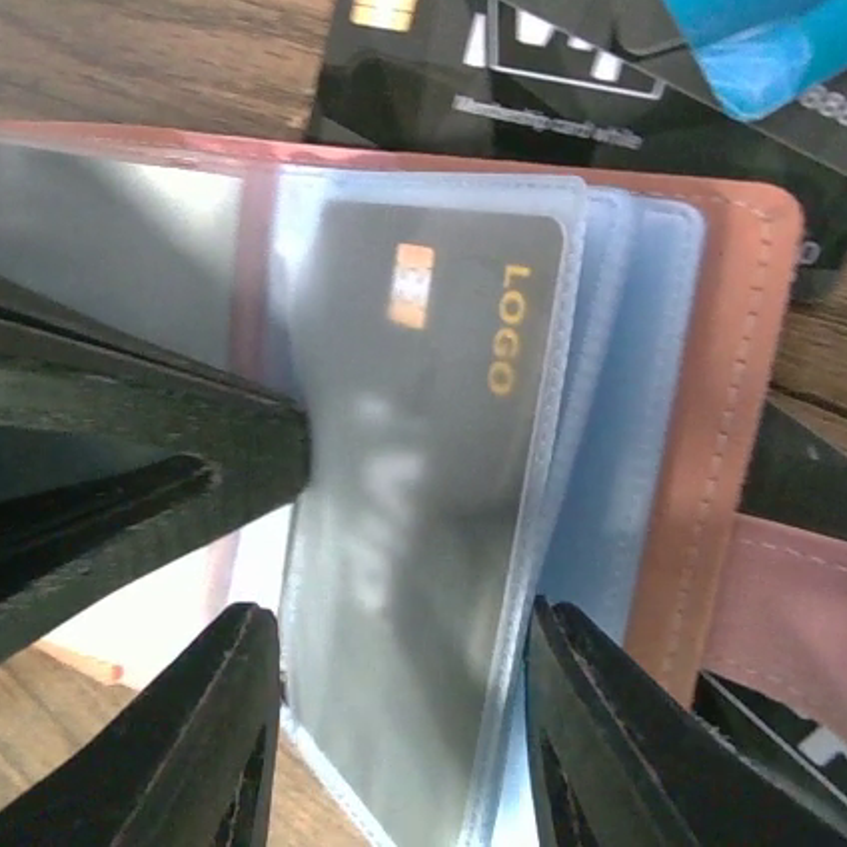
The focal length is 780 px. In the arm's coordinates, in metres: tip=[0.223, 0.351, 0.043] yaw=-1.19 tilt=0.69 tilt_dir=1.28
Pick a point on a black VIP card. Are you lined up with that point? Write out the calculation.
Black VIP card: pixel (438, 68)
Going straight down, the gripper lands at: (435, 628)
Gap right in the image: about -0.009 m
Gap up in the image: about 0.079 m
Image right, in the arm's axes = (cos(yaw), sin(yaw)) = (cos(-1.19), sin(-1.19)) = (0.372, -0.928)
Image up, in the arm's axes = (-sin(yaw), cos(yaw)) = (0.928, 0.372)
Move = gap right * image right + gap up * image up = -0.009 * (0.372, -0.928) + 0.079 * (0.928, 0.372) = (0.070, 0.038) m
New position = tip + move = (0.223, 0.351) + (0.070, 0.038) = (0.293, 0.389) m
Length of the move = sqrt(0.070^2 + 0.038^2) = 0.080 m
Lined up (within 0.02 m)? 0.080 >= 0.02, so no
